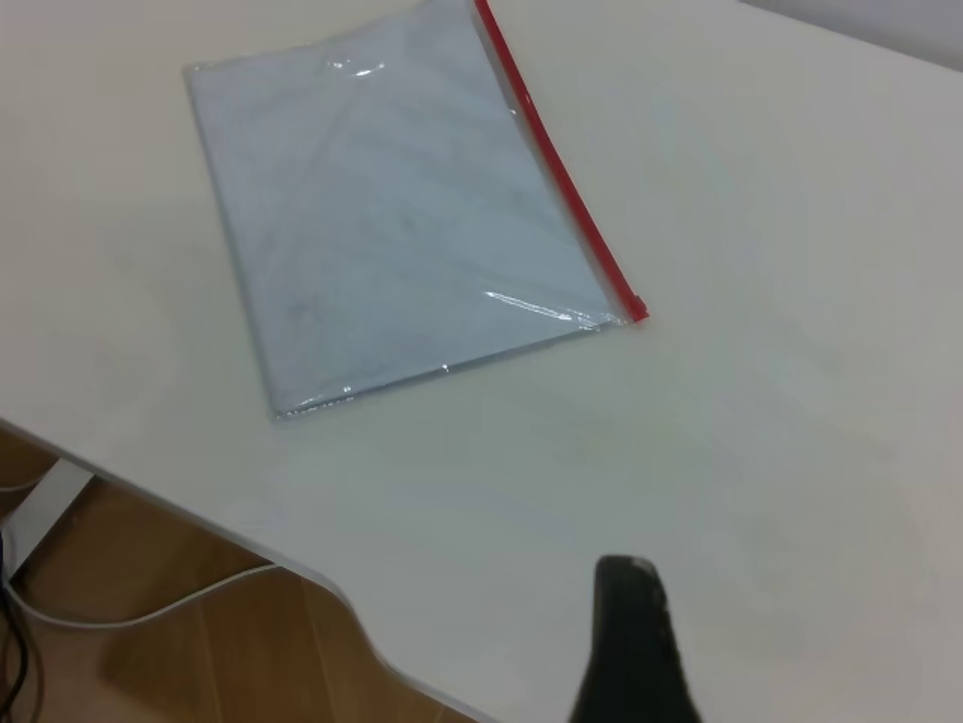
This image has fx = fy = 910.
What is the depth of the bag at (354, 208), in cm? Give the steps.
Real span ≈ 23.1 cm
Endpoints: (229, 243), (557, 153)
Span in the image = √((557 - 229)² + (243 - 153)²) = 340 px
Depth = focal length × real span / span in the image = 910 × 23.1 / 340 = 61.8 cm
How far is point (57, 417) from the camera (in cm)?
52.7
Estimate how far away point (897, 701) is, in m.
0.450
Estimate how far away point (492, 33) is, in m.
0.703
